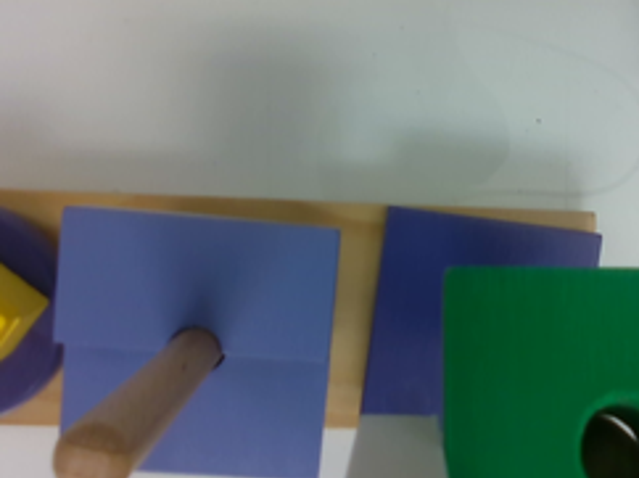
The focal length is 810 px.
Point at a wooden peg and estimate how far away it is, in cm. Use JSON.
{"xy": [106, 444], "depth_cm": 14.0}
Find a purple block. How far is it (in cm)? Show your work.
Location: (146, 275)
Edges: (56, 333), (327, 355)
Span in pixels = sqrt((327 - 56)^2 + (355 - 333)^2) = 272 px
Real span: about 7.6 cm
Distance from the camera = focal length * real span / span in pixels = 810 * 7.6 / 272 = 22.6 cm
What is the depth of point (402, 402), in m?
0.29
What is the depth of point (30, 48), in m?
0.31
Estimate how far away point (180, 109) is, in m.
0.32
